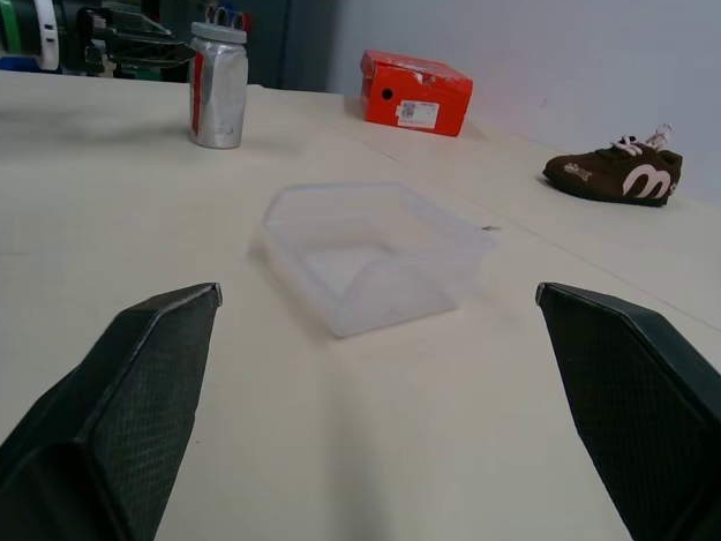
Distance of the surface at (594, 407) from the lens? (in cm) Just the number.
7.8
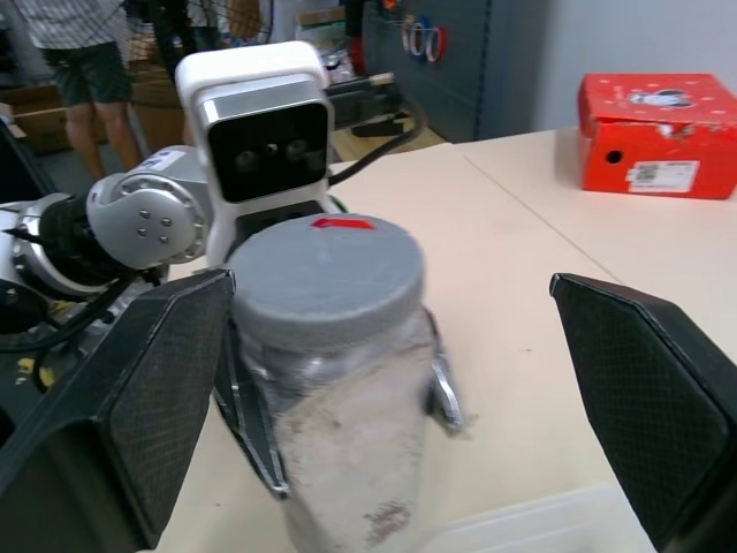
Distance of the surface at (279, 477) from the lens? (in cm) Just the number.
11.8
